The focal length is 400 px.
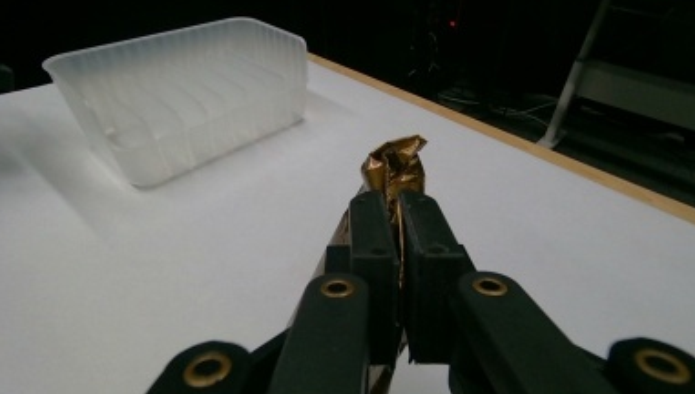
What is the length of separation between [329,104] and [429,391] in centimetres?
37.8

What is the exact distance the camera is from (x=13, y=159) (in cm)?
41.5

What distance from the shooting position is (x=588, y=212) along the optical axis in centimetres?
38.0

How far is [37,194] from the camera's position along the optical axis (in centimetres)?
37.6

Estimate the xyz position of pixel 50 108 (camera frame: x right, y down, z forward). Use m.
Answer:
(-0.368, -0.110, 0.495)

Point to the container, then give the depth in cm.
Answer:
(183,90), 48.7 cm

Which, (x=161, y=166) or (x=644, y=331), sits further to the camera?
(x=161, y=166)

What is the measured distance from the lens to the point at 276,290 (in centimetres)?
30.0

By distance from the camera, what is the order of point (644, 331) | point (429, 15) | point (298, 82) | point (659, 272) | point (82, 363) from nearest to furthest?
point (82, 363)
point (644, 331)
point (659, 272)
point (298, 82)
point (429, 15)

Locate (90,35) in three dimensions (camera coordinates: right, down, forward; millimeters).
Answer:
(-762, -479, 1182)

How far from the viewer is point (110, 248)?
0.326 m

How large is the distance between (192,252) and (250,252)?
47 mm

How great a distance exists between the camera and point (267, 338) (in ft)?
0.888

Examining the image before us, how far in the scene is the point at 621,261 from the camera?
0.333 m

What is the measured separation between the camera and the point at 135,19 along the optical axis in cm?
124.4

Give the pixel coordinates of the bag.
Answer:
[394,170]

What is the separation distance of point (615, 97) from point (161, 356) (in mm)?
1761

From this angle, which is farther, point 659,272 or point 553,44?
point 553,44

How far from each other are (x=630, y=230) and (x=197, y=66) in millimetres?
504
